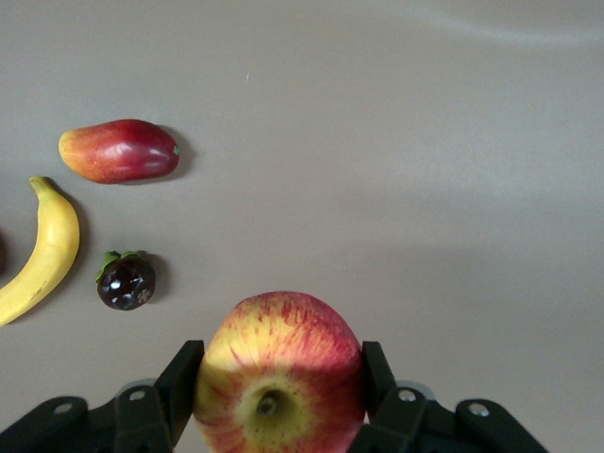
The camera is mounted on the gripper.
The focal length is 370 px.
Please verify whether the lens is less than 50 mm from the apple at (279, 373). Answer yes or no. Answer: No.
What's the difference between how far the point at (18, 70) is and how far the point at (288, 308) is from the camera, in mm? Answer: Approx. 264 mm.
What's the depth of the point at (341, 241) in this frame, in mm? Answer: Approx. 441 mm.
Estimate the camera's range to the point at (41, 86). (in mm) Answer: Approx. 400 mm.
